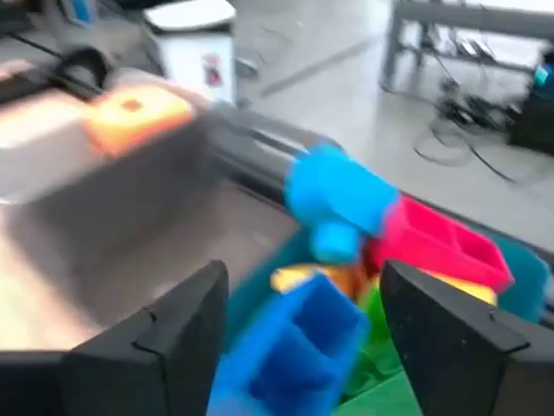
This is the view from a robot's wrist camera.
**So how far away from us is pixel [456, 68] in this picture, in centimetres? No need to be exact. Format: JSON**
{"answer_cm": 268}

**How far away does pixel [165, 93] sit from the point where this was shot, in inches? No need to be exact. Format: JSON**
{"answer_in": 13}

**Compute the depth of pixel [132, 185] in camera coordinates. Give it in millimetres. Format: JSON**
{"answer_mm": 290}

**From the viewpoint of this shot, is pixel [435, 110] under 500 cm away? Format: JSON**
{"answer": true}

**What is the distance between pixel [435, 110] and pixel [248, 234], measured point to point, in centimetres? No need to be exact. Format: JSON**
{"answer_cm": 228}

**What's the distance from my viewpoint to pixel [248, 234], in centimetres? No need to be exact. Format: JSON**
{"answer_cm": 32}

